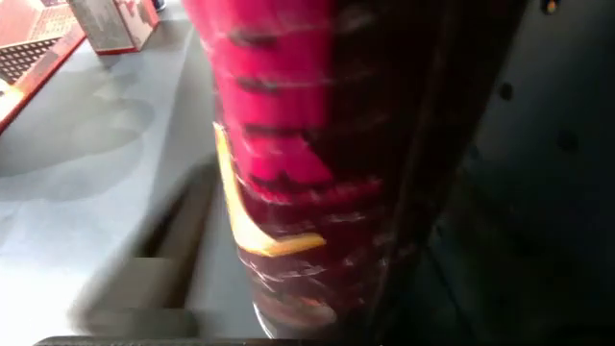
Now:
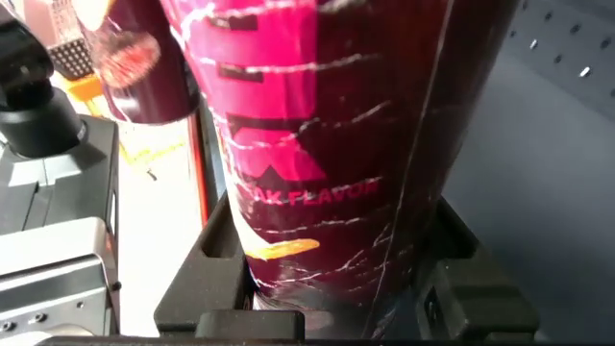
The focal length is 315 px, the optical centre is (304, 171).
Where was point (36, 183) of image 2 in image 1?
out of view
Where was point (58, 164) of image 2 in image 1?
out of view
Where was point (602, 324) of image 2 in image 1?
out of view
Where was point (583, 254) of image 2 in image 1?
out of view
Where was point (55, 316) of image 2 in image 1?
out of view
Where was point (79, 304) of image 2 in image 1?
out of view
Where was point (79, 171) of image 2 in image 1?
out of view
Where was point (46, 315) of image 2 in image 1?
out of view
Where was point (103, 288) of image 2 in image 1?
out of view
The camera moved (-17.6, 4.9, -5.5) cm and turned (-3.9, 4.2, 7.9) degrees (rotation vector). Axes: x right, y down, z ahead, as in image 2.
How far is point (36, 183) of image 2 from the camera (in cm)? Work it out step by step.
Same point in image 1: out of view, so can't triangulate
Estimated depth ≈ 39.9 cm
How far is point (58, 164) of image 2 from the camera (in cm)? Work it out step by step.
Same point in image 1: out of view, so can't triangulate
Estimated depth ≈ 41.3 cm
